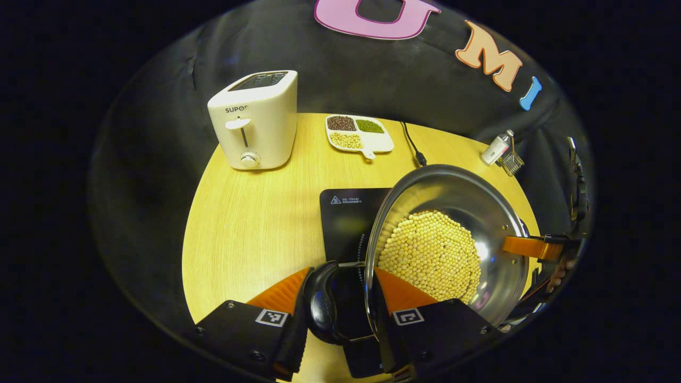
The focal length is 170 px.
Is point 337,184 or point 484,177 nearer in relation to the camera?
point 337,184

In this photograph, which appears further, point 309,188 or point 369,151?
point 369,151

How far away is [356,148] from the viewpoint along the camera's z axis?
13.55 inches

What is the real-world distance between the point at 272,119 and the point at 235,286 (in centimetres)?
27.7

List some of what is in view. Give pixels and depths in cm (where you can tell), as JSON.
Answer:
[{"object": "black cable", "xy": [412, 143]}, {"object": "white toaster", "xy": [255, 124], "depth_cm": 20.1}, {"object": "steel pot", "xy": [495, 213]}, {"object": "black induction cooktop", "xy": [346, 217]}]

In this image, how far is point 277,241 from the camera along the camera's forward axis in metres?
0.227

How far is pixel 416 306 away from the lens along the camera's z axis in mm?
69

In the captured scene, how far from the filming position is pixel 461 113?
433 mm

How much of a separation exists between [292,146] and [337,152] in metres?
0.097

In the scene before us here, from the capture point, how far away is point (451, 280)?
0.525 ft

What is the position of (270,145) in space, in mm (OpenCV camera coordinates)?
(-112, -87, 243)

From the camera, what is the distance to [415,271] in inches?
6.35

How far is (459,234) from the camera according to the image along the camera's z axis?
0.203 meters

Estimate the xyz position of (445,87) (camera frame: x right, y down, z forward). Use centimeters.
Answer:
(31.4, -36.5, 34.5)

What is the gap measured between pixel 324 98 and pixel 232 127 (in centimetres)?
30.9

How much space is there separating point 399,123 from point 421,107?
0.102 m

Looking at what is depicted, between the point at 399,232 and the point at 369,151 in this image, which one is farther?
the point at 369,151

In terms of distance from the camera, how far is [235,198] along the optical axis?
0.252 meters
